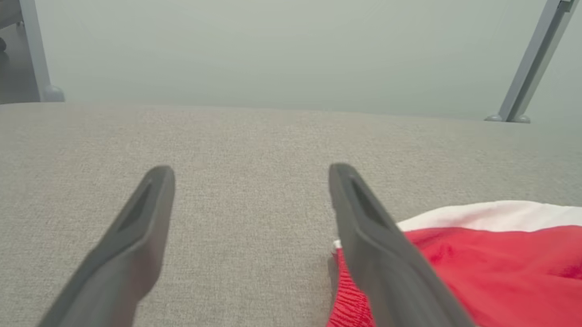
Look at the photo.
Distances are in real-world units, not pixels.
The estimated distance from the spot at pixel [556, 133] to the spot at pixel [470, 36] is 33.8 cm.
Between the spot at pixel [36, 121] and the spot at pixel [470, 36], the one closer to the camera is the spot at pixel [36, 121].
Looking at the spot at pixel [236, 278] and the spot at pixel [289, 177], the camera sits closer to the spot at pixel [236, 278].
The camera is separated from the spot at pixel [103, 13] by 69.6 cm.
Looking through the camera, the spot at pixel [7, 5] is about 144.4 cm away.
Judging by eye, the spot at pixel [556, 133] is 53.7 cm from the camera.
